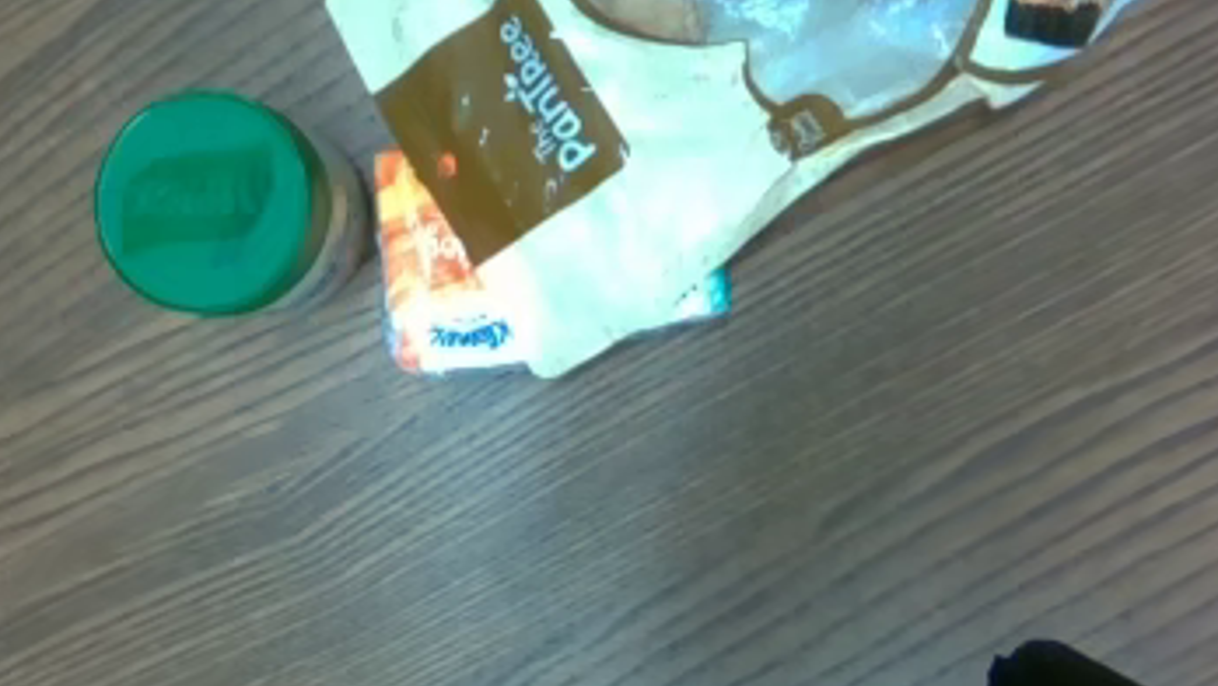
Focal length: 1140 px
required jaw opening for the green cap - 7 cm
